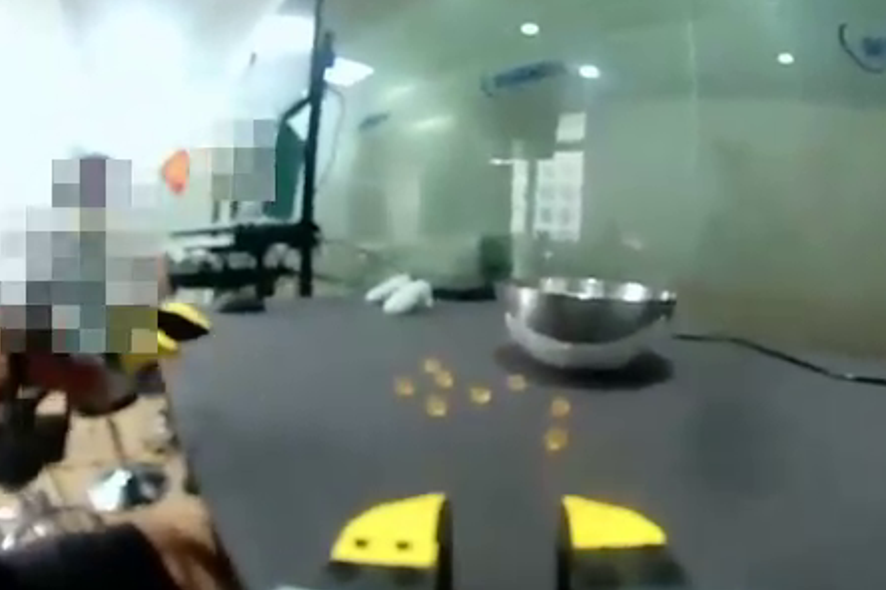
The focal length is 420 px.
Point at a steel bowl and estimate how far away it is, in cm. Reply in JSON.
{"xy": [575, 323], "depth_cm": 37.4}
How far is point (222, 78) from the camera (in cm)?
208.2
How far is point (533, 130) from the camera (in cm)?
87.9
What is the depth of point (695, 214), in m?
0.673
